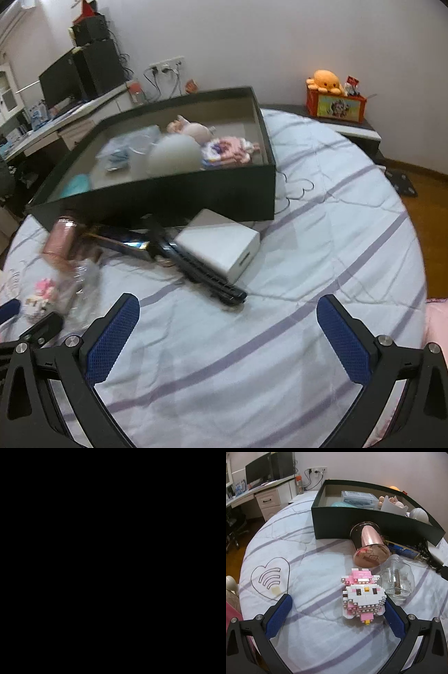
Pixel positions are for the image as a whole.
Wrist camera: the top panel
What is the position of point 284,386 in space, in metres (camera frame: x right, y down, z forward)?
(0.035, 0.093, 0.092)

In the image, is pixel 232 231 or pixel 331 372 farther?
pixel 232 231

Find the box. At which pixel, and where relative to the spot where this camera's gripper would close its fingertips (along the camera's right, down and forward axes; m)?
(196, 193), offset (-0.023, -0.067, 0.031)

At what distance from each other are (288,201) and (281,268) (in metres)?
0.07

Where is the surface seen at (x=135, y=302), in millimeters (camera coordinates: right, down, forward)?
(-47, 41, 101)

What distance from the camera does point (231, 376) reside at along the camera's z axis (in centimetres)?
10.1

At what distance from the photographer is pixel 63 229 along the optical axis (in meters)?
0.16

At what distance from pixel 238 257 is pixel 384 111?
157.9 cm

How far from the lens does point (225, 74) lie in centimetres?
108.0

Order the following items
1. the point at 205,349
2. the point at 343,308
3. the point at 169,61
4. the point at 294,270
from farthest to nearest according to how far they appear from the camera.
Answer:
1. the point at 169,61
2. the point at 294,270
3. the point at 205,349
4. the point at 343,308

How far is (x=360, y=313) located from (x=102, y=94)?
55.84 inches

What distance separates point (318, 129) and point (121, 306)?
31.5 cm

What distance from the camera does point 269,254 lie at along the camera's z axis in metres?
0.15

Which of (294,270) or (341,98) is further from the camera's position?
(341,98)

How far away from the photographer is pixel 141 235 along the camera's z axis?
0.17 m

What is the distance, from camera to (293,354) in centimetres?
10.4

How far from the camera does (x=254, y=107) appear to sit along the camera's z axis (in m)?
0.28

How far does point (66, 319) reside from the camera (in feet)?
0.45
